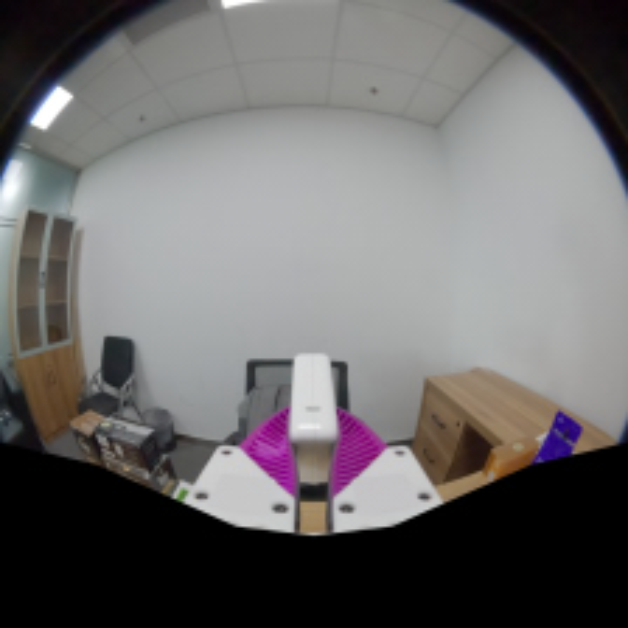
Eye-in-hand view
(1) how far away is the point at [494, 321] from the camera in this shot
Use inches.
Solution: 43.9 in
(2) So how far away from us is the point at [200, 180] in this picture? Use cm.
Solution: 130.6 cm
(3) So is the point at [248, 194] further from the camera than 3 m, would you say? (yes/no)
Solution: no
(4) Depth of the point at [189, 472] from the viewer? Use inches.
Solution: 46.5 in
